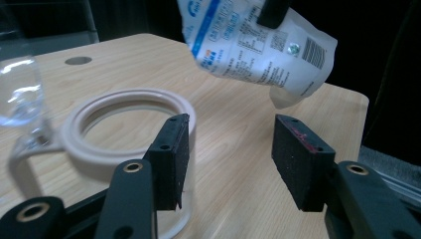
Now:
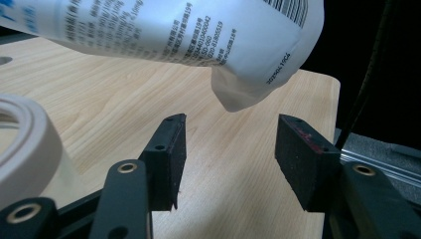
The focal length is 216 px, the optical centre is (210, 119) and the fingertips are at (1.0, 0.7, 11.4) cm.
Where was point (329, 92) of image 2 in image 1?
[358, 107]
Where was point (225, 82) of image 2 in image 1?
[279, 93]
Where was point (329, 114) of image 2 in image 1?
[356, 127]
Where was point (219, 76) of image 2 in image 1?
[275, 90]
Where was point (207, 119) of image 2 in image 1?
[256, 118]
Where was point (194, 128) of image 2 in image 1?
[244, 126]
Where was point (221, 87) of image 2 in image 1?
[276, 95]
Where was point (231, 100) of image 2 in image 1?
[279, 103]
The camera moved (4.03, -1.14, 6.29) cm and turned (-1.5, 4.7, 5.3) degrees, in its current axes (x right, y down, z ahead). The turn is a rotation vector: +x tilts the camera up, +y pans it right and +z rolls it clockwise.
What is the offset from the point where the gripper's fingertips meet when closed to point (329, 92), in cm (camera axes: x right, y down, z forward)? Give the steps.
Match in image 1: (358, 107)
Lens distortion: small
Without the rotation = (358, 107) rotated by (1.5, -4.7, -5.3) degrees = (332, 90)
Shift in x = 332 - 329 = 3 px, too small to triangulate
Depth by eye ~ 30.4 cm
Right of the camera = (x - centre x) * depth / focal length = (329 - 210) * 30.4 / 216 = 16.7 cm
Down from the camera = (y - centre y) * depth / focal length = (92 - 119) * 30.4 / 216 = -3.8 cm
From the fingertips = (right, down, depth) - fingertips = (16.7, -3.8, 30.4) - (1.0, 0.7, 11.4) = (15.7, -4.5, 19.0) cm
If I closed now, would that point be between the fingertips? no
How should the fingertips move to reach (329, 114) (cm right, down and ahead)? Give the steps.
Match in image 1: (356, 127)
Lens distortion: small
Without the rotation = (356, 127) rotated by (1.5, -4.7, -5.3) degrees = (331, 109)
Shift in y = 109 - 114 = -5 px, too small to triangulate
Depth by eye ~ 26.1 cm
Right of the camera = (x - centre x) * depth / focal length = (329 - 210) * 26.1 / 216 = 14.4 cm
Down from the camera = (y - centre y) * depth / focal length = (114 - 119) * 26.1 / 216 = -0.6 cm
From the fingertips = (right, down, depth) - fingertips = (14.4, -0.6, 26.1) - (1.0, 0.7, 11.4) = (13.4, -1.3, 14.7) cm
If I closed now, would that point be between the fingertips? no
